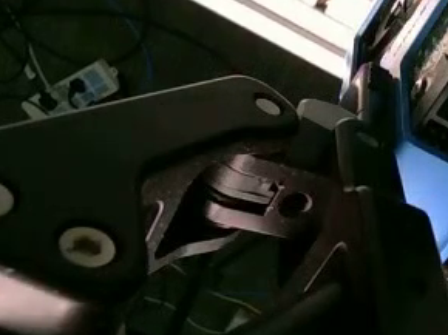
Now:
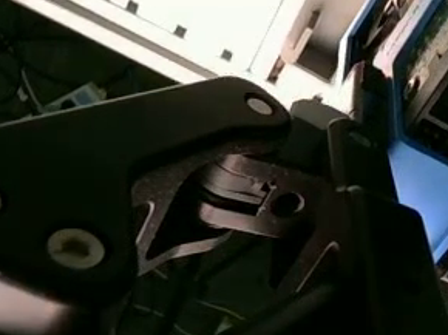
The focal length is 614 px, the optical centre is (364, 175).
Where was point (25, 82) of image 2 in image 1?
[32, 59]
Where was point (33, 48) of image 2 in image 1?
[41, 23]
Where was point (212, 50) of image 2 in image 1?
out of view
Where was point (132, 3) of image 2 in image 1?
out of view
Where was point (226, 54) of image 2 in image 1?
out of view
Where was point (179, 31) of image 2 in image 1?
out of view
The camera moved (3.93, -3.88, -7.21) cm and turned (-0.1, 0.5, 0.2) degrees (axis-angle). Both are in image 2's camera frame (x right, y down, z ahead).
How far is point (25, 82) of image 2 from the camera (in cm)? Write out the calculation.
Same point in image 1: (32, 59)
Lens distortion: small
With the camera's turn undone = (32, 59) rotated by (0.1, -0.5, -0.2) degrees = (25, 59)
Shift in y = 59 - 82 = -23 px
Pixels from centre = 59 - 175 = -116 px
Depth = (focal length × move down - pixels from centre × move ahead) / shift = (614 × (-3.88) - (-116) × (-7.21)) / (-23) = (-2382.32 - 836.36) / (-23) = -3218.68 / (-23) = 139.9 cm
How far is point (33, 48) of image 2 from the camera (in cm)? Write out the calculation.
Same point in image 1: (41, 23)
Lens distortion: small
With the camera's turn undone = (41, 23) rotated by (0.1, -0.5, -0.2) degrees = (33, 22)
Shift in y = 22 - 48 = -26 px
Pixels from centre = 22 - 175 = -153 px
Depth = (focal length × move down - pixels from centre × move ahead) / shift = (614 × (-3.88) - (-153) × (-7.21)) / (-26) = (-2382.32 - 1103.13) / (-26) = -3485.45 / (-26) = 134.1 cm
